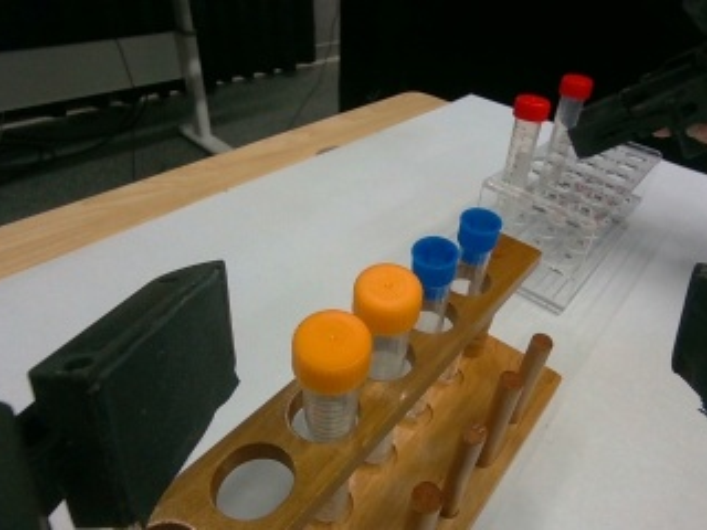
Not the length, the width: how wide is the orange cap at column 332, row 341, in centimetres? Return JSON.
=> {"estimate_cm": 2.0}
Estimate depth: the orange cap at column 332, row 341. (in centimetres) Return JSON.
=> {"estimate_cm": 12.4}
